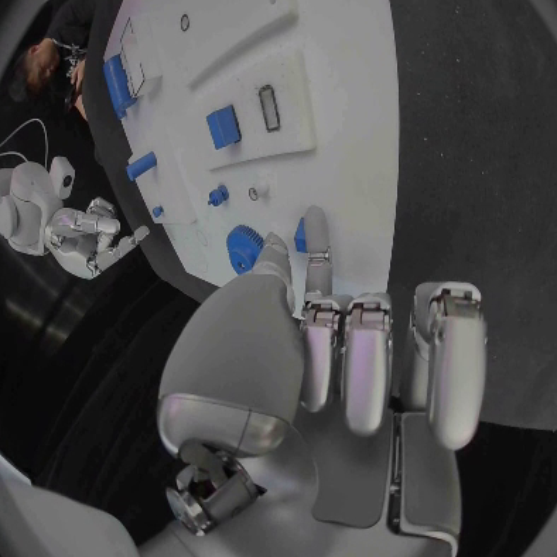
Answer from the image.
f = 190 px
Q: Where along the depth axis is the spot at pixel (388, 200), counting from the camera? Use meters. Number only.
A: 0.104
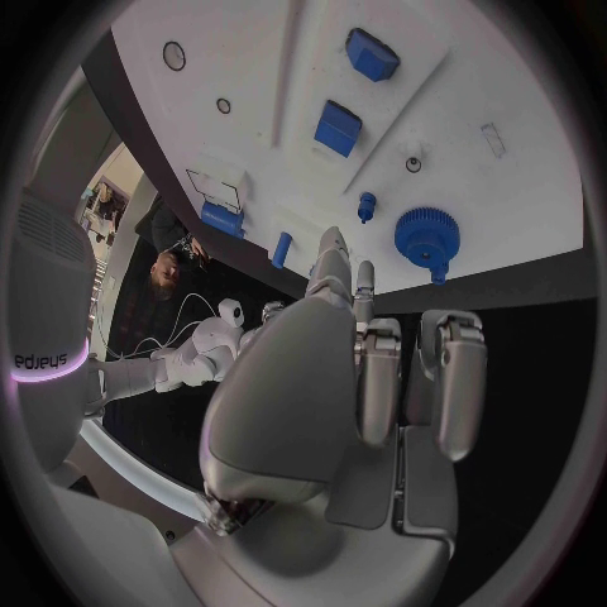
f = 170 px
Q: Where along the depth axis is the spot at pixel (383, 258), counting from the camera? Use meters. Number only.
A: 0.203
